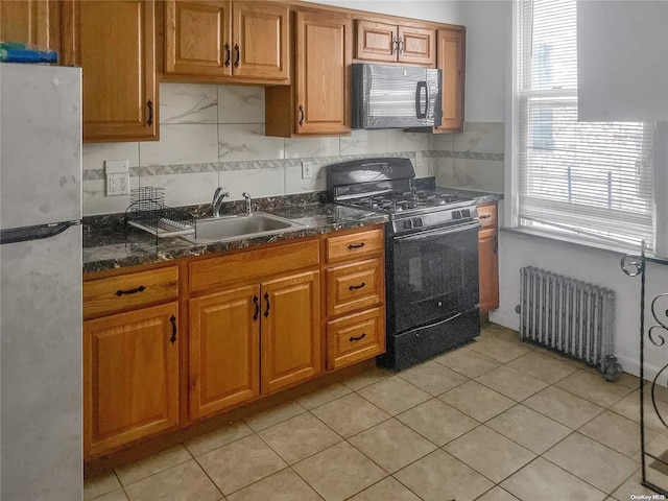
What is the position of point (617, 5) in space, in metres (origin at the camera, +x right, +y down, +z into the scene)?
(1.34, -1.15, 2.65)

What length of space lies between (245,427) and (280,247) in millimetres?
896

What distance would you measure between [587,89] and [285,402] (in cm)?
221

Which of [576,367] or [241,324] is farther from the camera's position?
[576,367]

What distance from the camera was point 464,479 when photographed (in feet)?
7.66

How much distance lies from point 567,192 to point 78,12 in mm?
2869

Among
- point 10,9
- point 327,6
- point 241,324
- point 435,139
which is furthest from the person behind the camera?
point 435,139

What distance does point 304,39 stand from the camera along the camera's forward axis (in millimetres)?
3078

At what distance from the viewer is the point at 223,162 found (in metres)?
3.18

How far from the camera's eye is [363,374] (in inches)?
130

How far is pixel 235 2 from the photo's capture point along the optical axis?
277 cm

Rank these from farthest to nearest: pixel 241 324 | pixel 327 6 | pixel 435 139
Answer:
1. pixel 435 139
2. pixel 327 6
3. pixel 241 324

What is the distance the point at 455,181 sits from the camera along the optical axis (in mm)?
4203

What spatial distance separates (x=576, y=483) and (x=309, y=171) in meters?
2.24

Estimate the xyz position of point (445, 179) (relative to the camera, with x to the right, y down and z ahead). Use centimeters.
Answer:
(84, -54, 428)

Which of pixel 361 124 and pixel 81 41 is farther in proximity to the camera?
pixel 361 124

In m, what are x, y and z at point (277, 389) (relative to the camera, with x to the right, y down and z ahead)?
(-0.29, 0.70, 2.85)

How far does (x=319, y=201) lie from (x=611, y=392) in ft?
6.60

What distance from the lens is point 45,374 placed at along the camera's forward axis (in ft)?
6.24

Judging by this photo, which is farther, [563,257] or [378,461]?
[563,257]

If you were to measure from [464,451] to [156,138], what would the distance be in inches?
78.9

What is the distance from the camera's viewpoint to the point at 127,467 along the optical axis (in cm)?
245

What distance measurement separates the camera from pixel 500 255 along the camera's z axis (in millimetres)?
3971
